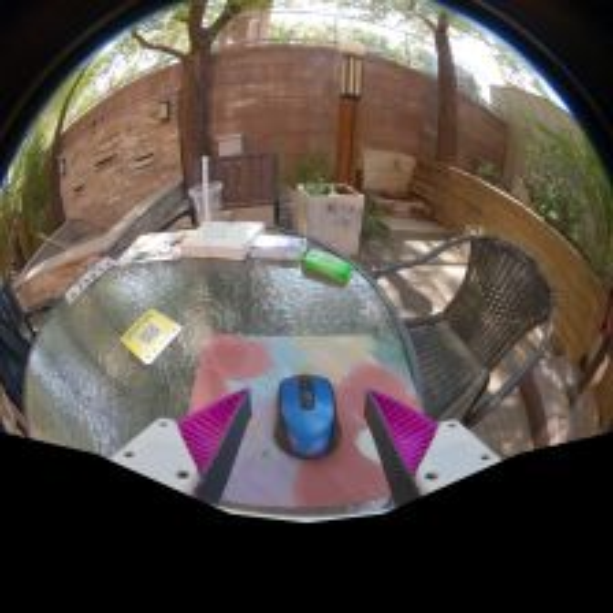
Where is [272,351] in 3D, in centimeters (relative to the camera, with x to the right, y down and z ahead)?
(-4.3, 5.7, 29.0)

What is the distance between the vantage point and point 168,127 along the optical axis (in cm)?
196.4

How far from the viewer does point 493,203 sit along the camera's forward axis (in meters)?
1.66

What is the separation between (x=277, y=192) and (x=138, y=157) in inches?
109.44

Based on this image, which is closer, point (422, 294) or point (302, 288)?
point (302, 288)

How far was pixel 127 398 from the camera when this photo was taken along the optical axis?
0.717 ft

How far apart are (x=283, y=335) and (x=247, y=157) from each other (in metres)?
1.04

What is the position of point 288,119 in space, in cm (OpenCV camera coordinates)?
(-24.1, -246.5, 243.2)

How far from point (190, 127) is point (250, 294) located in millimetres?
2997

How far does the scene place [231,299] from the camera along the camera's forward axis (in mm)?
361

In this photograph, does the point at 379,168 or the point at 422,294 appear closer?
the point at 422,294

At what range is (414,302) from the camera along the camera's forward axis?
1.51 meters

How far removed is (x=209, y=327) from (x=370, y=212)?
8.866ft

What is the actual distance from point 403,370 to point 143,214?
2.27 metres

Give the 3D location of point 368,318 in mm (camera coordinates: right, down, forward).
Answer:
(88, 19, 338)

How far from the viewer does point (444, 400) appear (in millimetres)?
590

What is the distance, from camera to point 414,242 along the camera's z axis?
2232 millimetres

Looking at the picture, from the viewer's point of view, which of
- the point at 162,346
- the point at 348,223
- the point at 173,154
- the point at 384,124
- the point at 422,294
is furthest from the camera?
the point at 384,124

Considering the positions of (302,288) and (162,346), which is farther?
(302,288)

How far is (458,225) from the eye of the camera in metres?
2.34

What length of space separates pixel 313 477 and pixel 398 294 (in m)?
1.53

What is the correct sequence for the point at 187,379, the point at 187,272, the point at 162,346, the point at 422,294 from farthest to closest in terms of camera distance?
1. the point at 422,294
2. the point at 187,272
3. the point at 162,346
4. the point at 187,379

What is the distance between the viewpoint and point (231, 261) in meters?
0.44
